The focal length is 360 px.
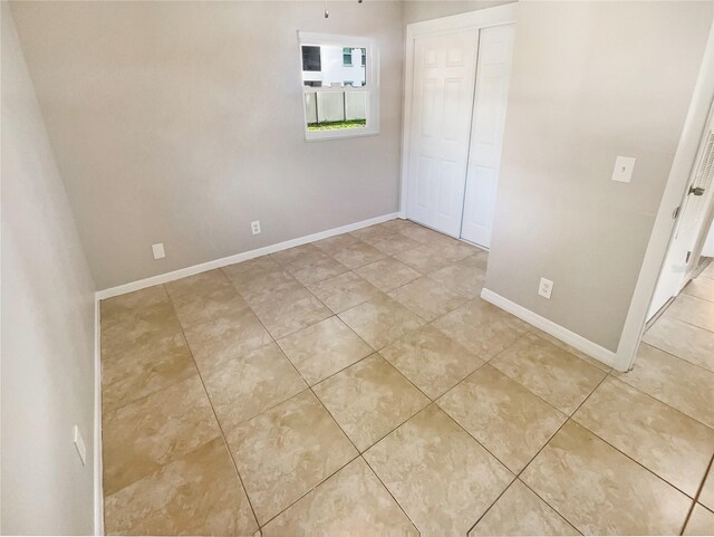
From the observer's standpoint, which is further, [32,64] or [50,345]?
[32,64]

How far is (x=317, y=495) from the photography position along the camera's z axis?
151cm

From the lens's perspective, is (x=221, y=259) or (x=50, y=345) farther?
(x=221, y=259)

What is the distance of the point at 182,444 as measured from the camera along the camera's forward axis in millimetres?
1733

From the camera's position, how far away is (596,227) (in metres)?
2.05

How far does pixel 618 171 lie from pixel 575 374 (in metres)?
1.15

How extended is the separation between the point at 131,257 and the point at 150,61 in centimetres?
150

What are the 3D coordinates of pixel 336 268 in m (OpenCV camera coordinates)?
(-0.19, 0.00, 3.39)

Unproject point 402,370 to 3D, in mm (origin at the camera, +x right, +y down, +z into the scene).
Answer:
(271, 610, 2166)

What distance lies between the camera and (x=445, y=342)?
2.39m

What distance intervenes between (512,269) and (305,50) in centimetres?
265

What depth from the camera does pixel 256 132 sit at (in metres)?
3.22

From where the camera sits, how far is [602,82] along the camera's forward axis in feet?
6.06

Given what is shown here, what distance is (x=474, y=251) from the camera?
3689 mm

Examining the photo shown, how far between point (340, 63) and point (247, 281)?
7.64 ft

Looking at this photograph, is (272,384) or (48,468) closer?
(48,468)

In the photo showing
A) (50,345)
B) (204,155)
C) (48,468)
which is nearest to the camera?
(48,468)

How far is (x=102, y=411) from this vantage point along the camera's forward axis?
1.91 meters

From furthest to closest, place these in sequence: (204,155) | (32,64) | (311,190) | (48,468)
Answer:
(311,190) > (204,155) > (32,64) > (48,468)

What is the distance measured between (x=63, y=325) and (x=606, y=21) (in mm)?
2930

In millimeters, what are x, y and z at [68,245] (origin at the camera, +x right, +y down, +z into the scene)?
(-1779, -144, 2225)

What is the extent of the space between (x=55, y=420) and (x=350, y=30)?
145 inches

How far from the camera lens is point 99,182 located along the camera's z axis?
2.69 metres
